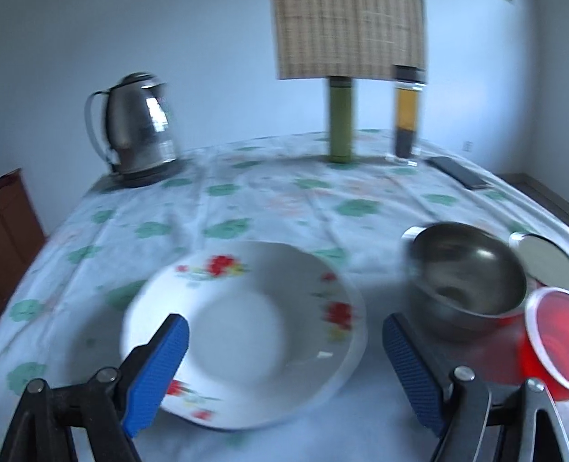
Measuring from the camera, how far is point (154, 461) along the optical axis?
4.94 inches

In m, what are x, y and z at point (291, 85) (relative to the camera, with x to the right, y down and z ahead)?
(0.049, -0.966, 1.677)

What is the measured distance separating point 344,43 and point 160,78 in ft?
4.061

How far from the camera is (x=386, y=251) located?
1.023 ft

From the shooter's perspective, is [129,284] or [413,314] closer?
[413,314]

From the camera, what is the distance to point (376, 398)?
169 mm

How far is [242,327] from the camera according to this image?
0.220 metres

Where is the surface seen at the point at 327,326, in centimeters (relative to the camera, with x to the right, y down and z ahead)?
(3.1, 7.0, 19.6)

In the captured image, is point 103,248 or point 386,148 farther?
point 386,148

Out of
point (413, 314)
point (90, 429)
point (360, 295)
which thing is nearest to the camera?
point (90, 429)

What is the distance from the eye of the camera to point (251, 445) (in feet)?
0.473

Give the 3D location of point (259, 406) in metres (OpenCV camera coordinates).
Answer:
(-0.015, 0.107, 0.147)

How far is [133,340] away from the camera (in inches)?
6.91

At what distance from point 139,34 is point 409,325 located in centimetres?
199.2

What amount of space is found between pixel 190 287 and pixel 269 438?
14.6 centimetres

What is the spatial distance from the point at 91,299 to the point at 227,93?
5.512ft

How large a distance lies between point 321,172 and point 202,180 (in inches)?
9.23

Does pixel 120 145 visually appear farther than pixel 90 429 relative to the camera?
Yes

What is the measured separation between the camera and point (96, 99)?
141.8 cm

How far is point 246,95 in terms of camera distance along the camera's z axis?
165.7cm

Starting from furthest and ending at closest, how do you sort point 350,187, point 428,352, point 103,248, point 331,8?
point 331,8 > point 350,187 > point 103,248 > point 428,352

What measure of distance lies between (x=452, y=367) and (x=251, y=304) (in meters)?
0.189

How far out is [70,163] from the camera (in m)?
1.583
